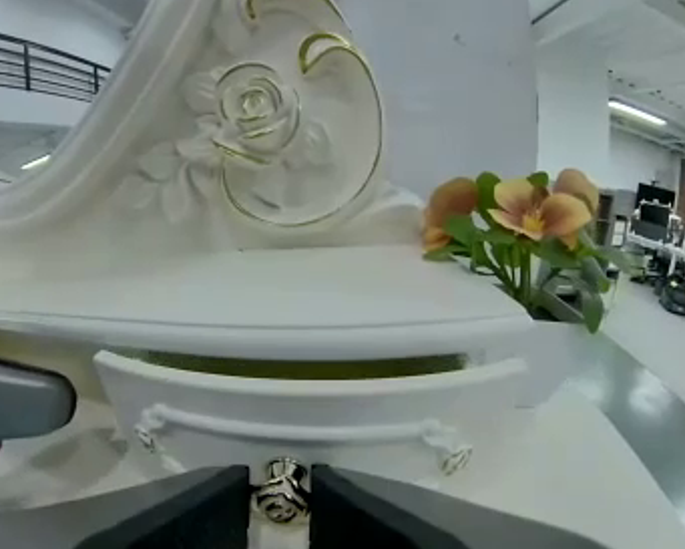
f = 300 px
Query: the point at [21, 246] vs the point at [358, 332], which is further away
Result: My answer is the point at [21, 246].
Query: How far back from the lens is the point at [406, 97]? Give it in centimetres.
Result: 22.7cm from the camera.
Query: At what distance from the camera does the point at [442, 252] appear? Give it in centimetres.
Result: It's 18.7cm away.
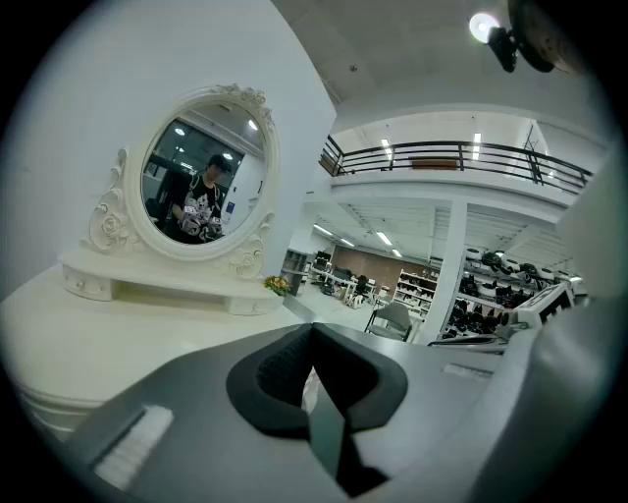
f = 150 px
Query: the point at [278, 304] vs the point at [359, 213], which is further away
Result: My answer is the point at [359, 213].
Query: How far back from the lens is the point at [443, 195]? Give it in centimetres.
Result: 176.7cm from the camera.
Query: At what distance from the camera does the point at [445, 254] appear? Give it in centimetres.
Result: It's 165.1cm away.
